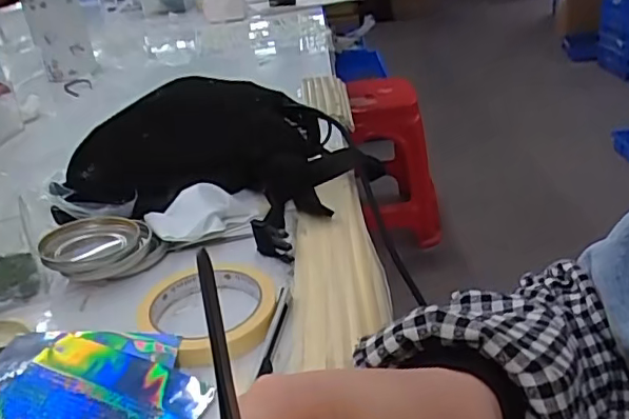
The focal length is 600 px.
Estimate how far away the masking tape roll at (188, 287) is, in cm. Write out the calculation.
Endpoints: (136, 314), (274, 314)
True span ≈ 9.8 cm
Span in pixels = 274 - 136 = 138 px
Depth = focal length × true span / span in pixels = 600 × 9.8 / 138 = 42.6 cm
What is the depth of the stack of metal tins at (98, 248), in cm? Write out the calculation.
Endpoints: (40, 260), (160, 243)
True span ≈ 10.3 cm
Span in pixels = √((160 - 40)² + (260 - 243)²) = 121 px
Depth = focal length × true span / span in pixels = 600 × 10.3 / 121 = 51.1 cm
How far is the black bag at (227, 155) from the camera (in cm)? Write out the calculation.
Endpoints: (63, 184), (384, 172)
True span ≈ 32.6 cm
Span in pixels = √((384 - 63)² + (184 - 172)²) = 321 px
Depth = focal length × true span / span in pixels = 600 × 32.6 / 321 = 60.9 cm
